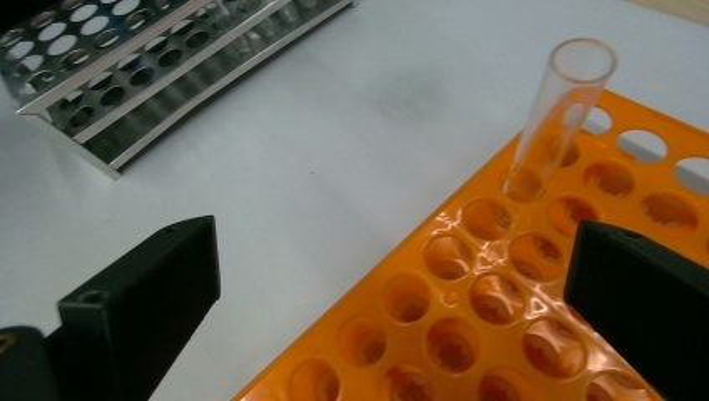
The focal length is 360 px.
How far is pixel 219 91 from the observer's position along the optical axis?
292 millimetres

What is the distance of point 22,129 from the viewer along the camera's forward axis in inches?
12.65

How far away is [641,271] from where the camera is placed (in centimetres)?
6.9

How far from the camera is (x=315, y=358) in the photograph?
130mm

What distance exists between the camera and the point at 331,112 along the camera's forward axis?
10.05 inches

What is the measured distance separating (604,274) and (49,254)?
310 millimetres

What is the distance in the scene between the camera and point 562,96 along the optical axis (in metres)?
0.094

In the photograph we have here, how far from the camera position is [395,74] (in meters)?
0.262

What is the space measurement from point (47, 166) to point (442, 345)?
1.086ft

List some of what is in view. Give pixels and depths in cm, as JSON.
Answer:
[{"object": "orange rack", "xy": [504, 319], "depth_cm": 12.6}]

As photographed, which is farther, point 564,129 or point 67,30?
point 67,30

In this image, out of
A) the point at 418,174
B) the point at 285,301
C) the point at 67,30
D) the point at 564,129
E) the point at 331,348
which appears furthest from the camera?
the point at 67,30

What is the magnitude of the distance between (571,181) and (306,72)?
0.206m

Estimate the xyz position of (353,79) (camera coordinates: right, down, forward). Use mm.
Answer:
(0, -91, 268)

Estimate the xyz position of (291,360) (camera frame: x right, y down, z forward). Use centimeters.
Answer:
(-2.2, 5.8, 13.1)

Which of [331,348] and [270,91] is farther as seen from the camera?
[270,91]

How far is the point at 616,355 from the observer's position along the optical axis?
0.113 meters

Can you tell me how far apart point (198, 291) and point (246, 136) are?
0.195 m
